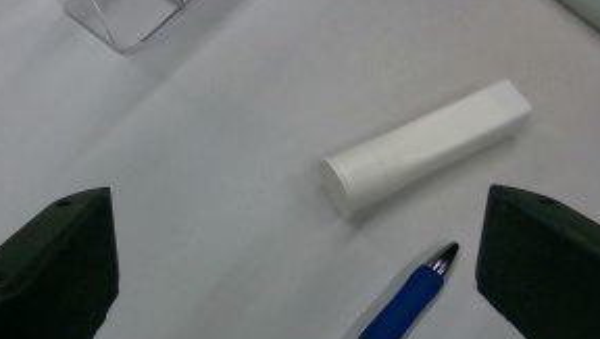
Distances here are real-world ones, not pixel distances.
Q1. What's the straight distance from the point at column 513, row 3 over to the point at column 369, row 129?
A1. about 0.109 m

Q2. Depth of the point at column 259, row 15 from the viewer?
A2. about 0.243 m

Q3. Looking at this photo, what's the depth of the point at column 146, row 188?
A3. about 0.201 m

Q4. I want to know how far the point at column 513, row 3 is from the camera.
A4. about 0.245 m

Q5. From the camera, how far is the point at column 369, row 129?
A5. about 0.213 m

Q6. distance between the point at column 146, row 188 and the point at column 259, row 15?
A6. about 0.112 m

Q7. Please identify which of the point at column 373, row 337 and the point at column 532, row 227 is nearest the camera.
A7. the point at column 532, row 227

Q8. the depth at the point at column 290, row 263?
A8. about 0.186 m

